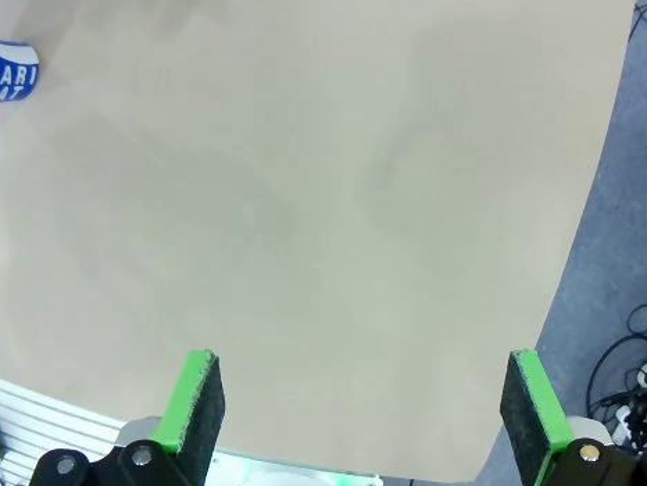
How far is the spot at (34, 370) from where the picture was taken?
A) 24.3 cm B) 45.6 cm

B) 45.6 cm

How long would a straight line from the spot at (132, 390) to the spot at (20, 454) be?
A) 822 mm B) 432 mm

B) 432 mm

